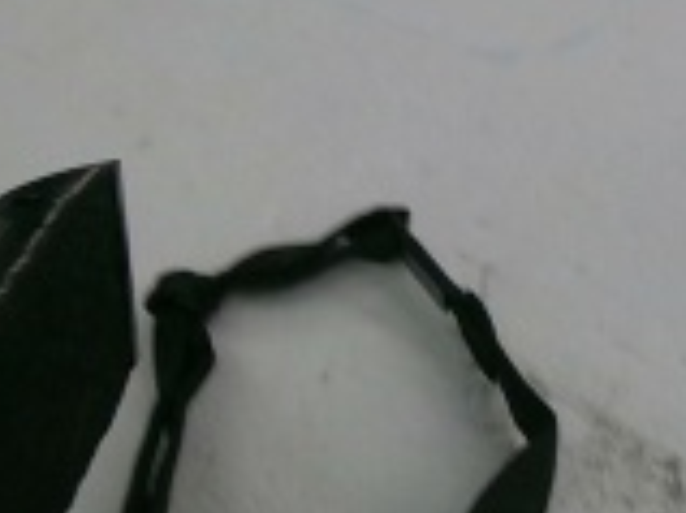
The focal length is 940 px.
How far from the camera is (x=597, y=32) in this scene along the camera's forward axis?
26.2 cm

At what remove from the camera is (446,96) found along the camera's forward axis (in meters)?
0.246

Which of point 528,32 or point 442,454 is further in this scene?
point 528,32

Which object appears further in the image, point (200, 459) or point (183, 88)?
point (183, 88)

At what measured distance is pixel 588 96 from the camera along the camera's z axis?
0.806 feet

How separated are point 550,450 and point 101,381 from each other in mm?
112

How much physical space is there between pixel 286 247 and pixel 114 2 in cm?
11.0

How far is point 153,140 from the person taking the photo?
0.236m

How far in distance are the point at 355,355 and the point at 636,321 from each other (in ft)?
0.200

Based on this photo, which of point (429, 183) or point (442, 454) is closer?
point (442, 454)

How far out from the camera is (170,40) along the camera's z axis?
0.261m

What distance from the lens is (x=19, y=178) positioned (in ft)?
0.750

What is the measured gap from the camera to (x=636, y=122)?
0.239m

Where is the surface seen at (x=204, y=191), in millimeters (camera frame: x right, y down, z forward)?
(-33, -16, 226)

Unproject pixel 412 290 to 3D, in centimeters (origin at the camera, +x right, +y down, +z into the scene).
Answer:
(1.5, 0.7, 20.8)

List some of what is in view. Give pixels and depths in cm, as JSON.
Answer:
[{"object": "black strap", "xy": [330, 441], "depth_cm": 18.6}]

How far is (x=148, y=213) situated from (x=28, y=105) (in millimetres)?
52

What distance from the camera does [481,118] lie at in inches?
9.47
